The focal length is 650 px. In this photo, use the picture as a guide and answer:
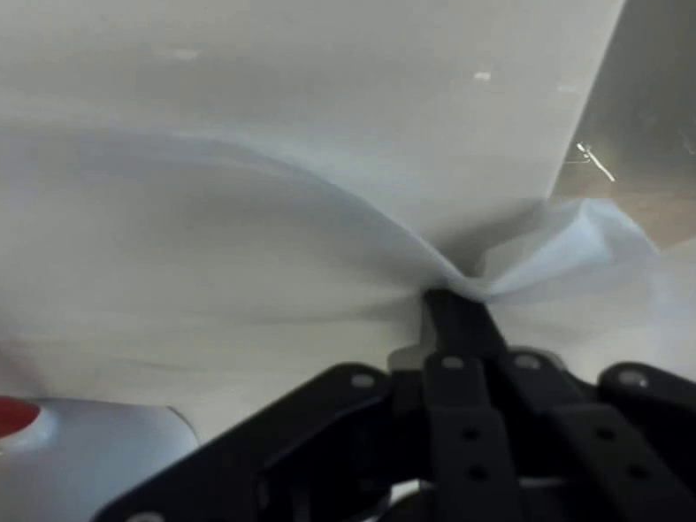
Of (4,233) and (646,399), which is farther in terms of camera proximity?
(4,233)

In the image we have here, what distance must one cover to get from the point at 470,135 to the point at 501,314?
5.2cm

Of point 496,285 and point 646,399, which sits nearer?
point 646,399

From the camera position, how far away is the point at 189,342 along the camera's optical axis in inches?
6.66

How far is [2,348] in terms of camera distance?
16.4cm

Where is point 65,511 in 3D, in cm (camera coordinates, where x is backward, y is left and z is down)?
(-15.2, 6.6, 5.9)

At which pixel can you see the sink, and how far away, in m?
[671, 106], 0.335 m

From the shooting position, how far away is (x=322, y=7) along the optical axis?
0.116m

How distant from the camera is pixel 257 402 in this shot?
0.188 metres

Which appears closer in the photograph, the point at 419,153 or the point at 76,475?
the point at 419,153

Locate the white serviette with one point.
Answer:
(167,257)

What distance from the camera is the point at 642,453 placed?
3.70 inches

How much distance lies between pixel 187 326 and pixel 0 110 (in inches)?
2.62

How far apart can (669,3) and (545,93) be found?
0.218 meters

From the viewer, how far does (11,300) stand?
155mm

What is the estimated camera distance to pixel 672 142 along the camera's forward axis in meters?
0.350

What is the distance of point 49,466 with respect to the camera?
0.160m

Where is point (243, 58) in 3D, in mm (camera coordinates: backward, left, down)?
(-121, 20, -38)

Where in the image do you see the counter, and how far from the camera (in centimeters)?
(301, 9), 11.6 centimeters

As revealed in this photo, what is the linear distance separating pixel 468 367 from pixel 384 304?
44 mm
